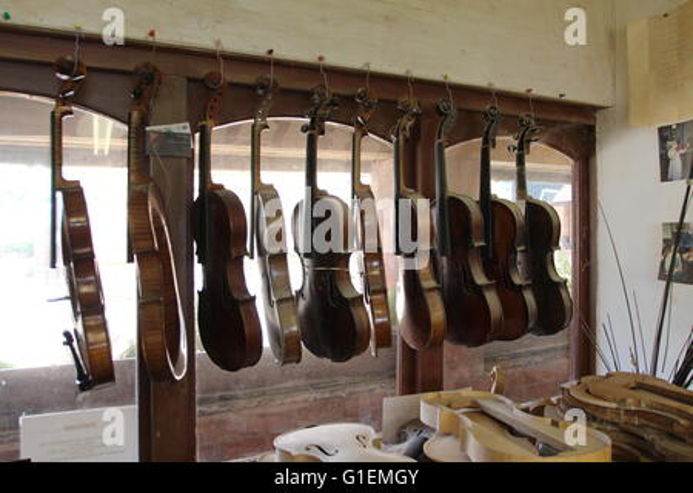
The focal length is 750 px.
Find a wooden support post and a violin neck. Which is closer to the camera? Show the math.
Wooden support post: pixel (171, 396), depth ≈ 147.8 cm
Violin neck: pixel (485, 194), depth ≈ 167.5 cm
Depths: 147.8 < 167.5
Closer: wooden support post
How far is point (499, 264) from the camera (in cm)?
166.1
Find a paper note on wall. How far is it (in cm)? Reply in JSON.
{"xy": [80, 436], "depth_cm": 139.8}
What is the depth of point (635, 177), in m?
1.97
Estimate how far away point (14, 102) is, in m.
1.41
